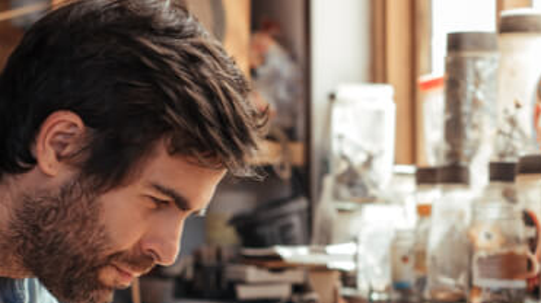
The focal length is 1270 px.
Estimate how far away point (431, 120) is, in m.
2.412
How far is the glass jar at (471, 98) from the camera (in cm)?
221.9
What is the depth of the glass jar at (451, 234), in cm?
221.3
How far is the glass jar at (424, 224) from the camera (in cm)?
231.1
